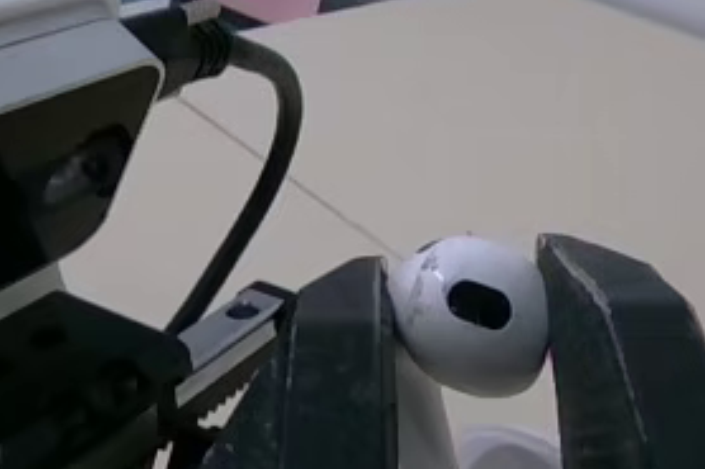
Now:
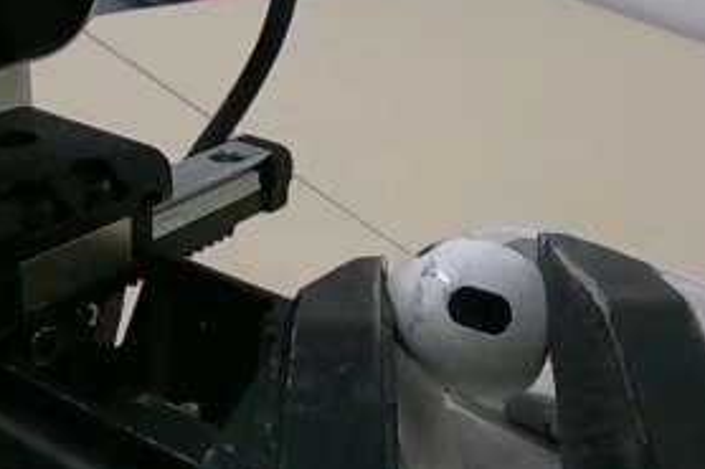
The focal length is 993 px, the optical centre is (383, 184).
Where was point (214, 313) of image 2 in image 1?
out of view
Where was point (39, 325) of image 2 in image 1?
out of view
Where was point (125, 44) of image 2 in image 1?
hidden
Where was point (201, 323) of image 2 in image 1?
out of view
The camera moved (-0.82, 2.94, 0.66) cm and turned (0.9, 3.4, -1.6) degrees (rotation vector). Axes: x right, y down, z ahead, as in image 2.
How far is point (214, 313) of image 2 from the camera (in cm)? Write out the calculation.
Match in image 1: out of view, so can't triangulate
Depth ≈ 14.4 cm
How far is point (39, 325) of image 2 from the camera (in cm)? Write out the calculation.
Match in image 1: out of view, so can't triangulate
Depth ≈ 12.9 cm
